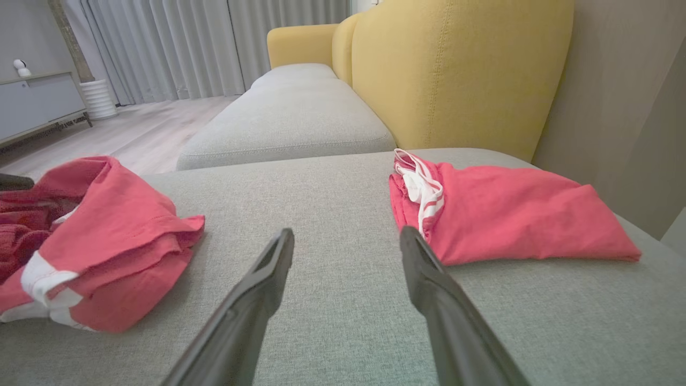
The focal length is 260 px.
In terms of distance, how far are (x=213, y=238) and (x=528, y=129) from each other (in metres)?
0.693

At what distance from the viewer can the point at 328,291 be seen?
204 mm

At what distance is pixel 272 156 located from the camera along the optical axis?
2.120 feet

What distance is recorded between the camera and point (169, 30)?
3.014 m

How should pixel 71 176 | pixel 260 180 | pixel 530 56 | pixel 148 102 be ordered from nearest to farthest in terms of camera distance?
1. pixel 71 176
2. pixel 260 180
3. pixel 530 56
4. pixel 148 102

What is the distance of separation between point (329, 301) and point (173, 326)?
11.1 cm

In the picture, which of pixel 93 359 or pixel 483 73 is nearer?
pixel 93 359

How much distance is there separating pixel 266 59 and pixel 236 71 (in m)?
0.421

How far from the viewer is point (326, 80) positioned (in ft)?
4.558

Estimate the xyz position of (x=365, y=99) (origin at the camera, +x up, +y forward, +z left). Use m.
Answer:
(0.492, 1.130, -0.093)

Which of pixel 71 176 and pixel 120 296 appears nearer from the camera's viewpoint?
pixel 120 296

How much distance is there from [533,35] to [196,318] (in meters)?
0.704

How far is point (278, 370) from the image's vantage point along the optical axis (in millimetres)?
162

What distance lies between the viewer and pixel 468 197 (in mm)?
257

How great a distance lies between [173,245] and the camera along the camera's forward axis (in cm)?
20.0

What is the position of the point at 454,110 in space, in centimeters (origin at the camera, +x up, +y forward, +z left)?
(22.5, 56.4, -23.9)

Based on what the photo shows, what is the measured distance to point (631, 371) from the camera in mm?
154

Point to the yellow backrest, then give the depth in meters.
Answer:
(455,69), 0.520 meters
